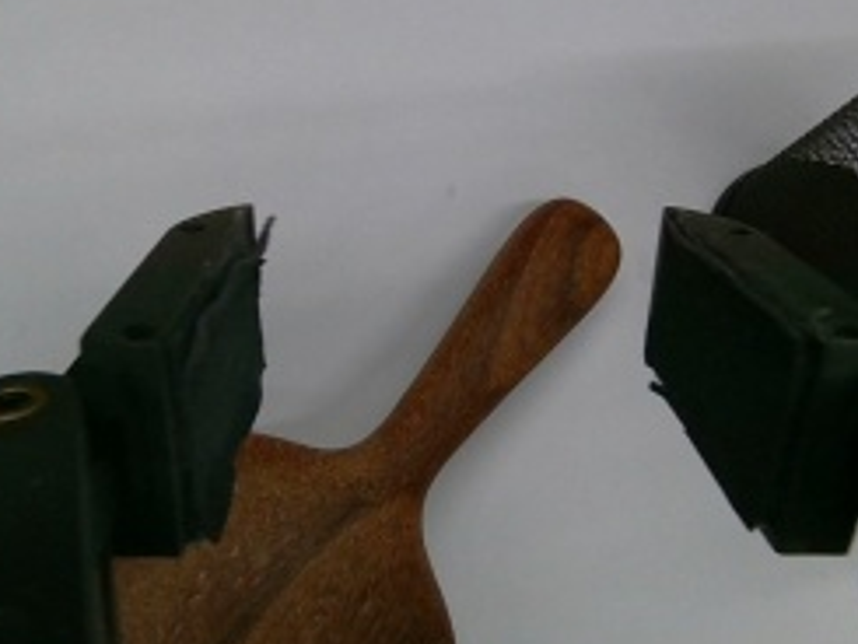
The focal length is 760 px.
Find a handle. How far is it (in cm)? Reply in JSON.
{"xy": [548, 278], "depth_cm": 20.0}
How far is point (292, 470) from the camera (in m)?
0.16
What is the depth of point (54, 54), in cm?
21.9
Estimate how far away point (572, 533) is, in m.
0.20
